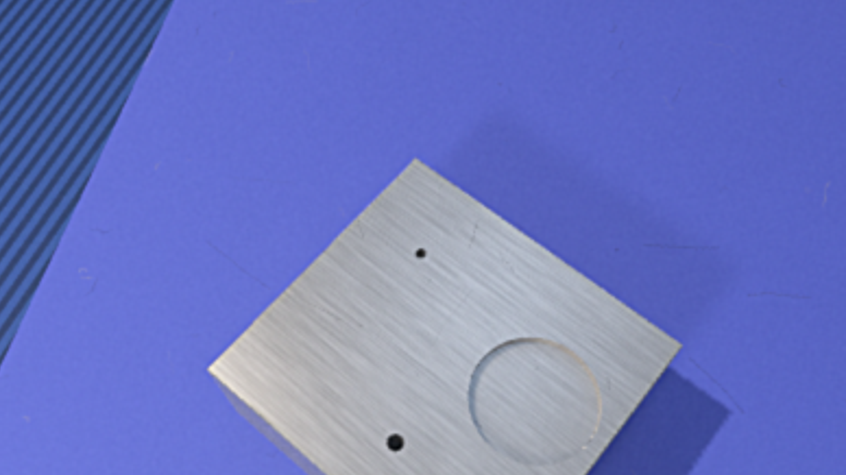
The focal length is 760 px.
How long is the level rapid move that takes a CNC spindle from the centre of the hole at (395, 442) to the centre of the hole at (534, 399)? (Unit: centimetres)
4.8

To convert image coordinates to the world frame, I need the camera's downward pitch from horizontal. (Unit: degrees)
62

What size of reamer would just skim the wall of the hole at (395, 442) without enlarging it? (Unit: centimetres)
0.6

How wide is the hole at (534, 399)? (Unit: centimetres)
4.4

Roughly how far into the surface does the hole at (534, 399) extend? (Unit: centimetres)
0.4

